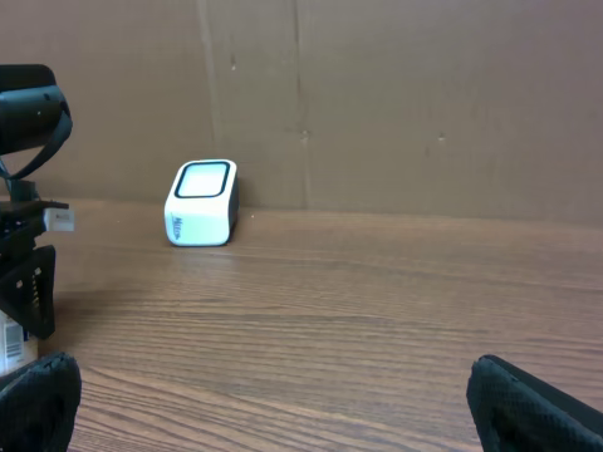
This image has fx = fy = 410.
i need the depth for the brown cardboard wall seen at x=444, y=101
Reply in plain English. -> Estimated at 21.8 inches.
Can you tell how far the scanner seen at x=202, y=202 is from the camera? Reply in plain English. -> Around 21.5 inches.
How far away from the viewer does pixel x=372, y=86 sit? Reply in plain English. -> Pixel x=372, y=86 sits about 22.3 inches away.
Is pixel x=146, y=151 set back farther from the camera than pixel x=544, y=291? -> yes
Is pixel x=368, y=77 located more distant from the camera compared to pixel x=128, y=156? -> no
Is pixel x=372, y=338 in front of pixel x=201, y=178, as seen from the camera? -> yes
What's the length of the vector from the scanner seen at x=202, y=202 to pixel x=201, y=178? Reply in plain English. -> My estimate is 2.1 inches.
